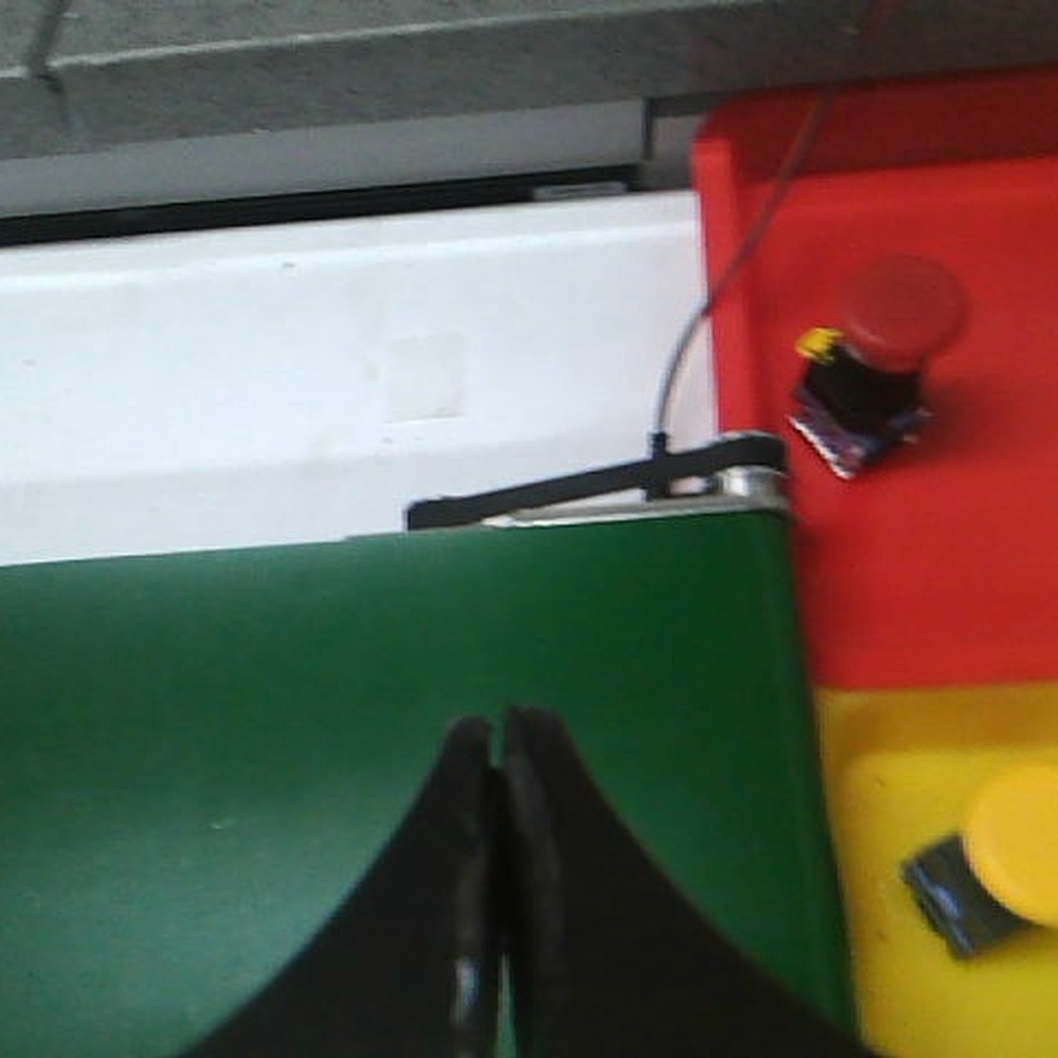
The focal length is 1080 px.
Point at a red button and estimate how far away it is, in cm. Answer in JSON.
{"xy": [902, 307], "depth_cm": 31.4}
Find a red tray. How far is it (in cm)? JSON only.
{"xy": [1023, 545], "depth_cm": 35.1}
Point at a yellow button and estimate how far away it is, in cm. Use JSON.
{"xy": [1050, 832], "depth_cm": 24.1}
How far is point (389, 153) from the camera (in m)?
0.45
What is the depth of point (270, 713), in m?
0.29
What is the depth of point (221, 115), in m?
0.41
